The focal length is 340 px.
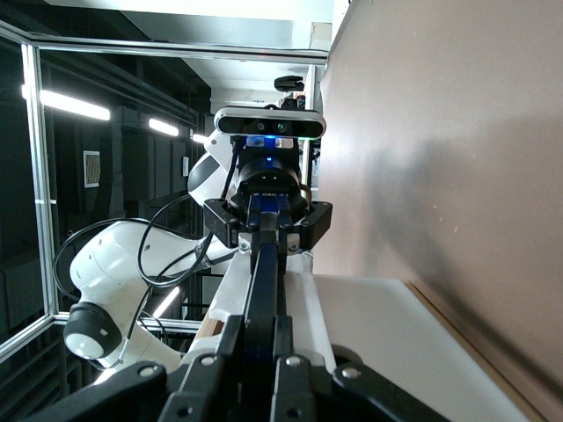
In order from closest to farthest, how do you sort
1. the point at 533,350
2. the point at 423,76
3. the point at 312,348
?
the point at 312,348, the point at 533,350, the point at 423,76

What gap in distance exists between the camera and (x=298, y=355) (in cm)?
12.1

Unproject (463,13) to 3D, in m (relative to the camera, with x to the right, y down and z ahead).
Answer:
(0.158, -0.175, 0.296)

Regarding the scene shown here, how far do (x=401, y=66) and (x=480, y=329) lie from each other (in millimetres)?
349

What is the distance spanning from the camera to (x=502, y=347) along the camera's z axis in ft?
0.718

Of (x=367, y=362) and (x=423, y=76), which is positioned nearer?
(x=367, y=362)

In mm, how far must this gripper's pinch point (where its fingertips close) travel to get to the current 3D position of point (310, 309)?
51

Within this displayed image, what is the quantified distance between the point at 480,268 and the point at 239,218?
0.663 ft

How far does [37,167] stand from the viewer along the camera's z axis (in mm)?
1379

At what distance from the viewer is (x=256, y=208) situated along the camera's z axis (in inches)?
11.66

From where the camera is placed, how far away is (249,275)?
263 millimetres

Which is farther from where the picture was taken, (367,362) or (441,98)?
(441,98)

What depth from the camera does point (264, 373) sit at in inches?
5.30

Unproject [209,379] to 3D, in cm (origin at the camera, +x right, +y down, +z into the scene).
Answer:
(-2.3, 5.3, 10.7)

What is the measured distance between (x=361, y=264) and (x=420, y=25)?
0.386 meters

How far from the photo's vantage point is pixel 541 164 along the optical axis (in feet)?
0.639

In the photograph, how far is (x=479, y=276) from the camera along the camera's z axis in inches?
9.80

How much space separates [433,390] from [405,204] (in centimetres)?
26.2

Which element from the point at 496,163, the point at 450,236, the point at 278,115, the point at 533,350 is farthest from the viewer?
the point at 278,115

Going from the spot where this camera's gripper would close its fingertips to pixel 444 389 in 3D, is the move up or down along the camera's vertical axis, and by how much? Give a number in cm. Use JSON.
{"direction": "down", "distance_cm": 3.9}

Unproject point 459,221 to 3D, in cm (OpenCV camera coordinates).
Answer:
(14.7, 0.7, 28.3)

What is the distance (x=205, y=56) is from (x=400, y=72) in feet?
3.449

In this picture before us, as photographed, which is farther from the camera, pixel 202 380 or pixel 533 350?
pixel 533 350

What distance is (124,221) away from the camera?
0.585 m

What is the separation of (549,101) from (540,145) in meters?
0.025

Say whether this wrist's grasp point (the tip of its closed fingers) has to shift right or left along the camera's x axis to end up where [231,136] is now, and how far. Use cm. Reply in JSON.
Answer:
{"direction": "left", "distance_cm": 4.1}

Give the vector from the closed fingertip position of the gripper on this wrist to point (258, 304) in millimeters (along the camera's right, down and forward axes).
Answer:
(-1, -16, -1)
